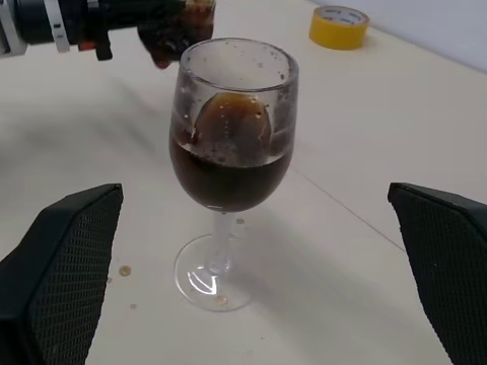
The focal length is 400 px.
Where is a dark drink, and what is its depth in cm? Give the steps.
Location: (228, 174)
Edge pixels: (174, 172), (279, 183)
Apparent span = √((279 − 174)² + (183 − 172)²) = 106 px
Real span ≈ 5.7 cm
Distance = focal length × real span ÷ apparent span = 400 × 5.7 ÷ 106 = 21.5 cm
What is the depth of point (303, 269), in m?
0.31
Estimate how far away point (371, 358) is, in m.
0.26
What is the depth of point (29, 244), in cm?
6.7
